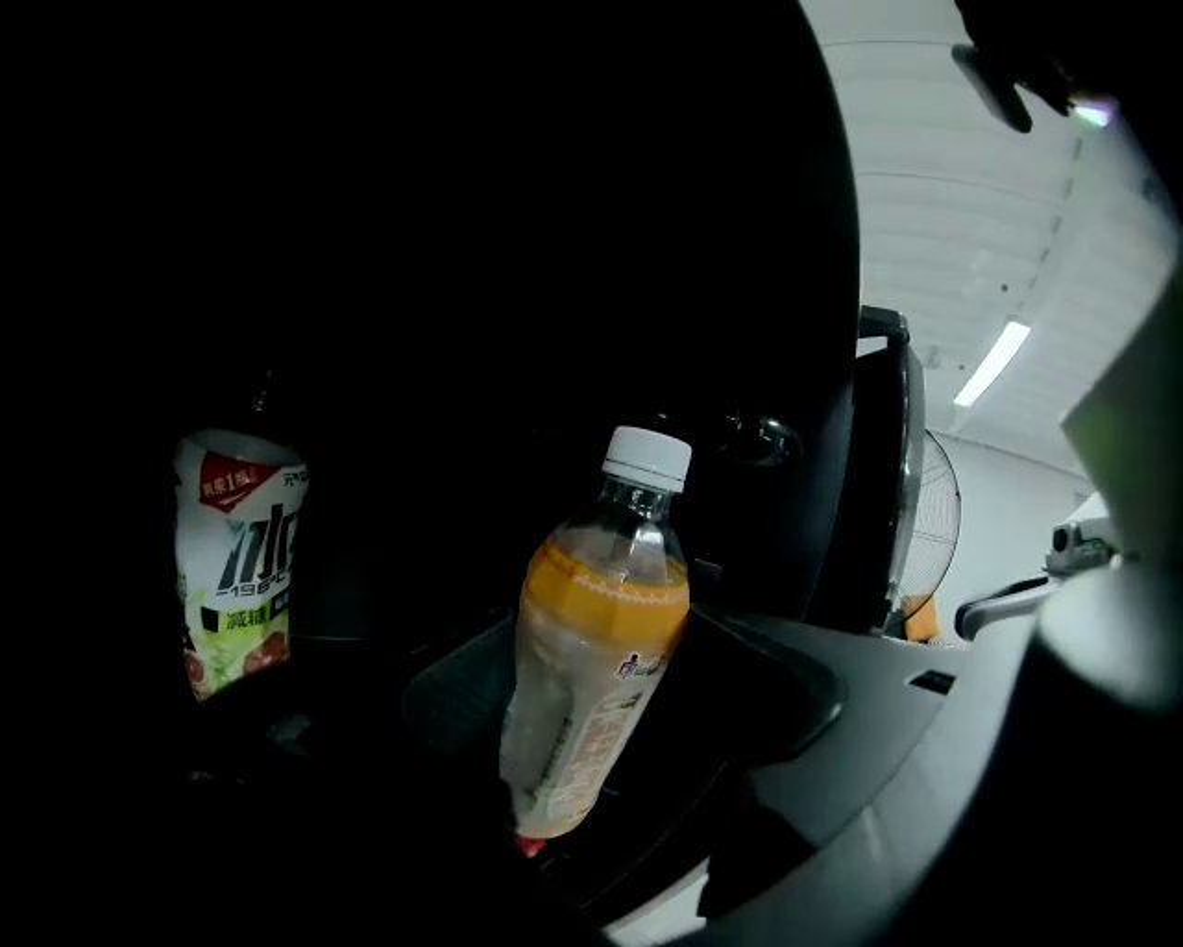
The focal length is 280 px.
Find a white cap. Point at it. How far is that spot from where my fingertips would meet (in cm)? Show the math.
Where the fingertips would meet: at (613, 600), depth: about 11.0 cm
White cap: at (651, 459), depth: about 8.7 cm
Ahead = object depth - fingertip depth = 8.7 - 11.0 = -2.3 cm
Right of the fingertips: about 1.0 cm
Down from the fingertips: about -5.7 cm
Total distance = sqrt(ahead^2 + right^2 + down^2) = sqrt((-2.3)^2 + 1.0^2 + (-5.7)^2) = 6.2 cm
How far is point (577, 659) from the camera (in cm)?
7.6
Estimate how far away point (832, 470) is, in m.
0.138
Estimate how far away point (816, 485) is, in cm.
13.9
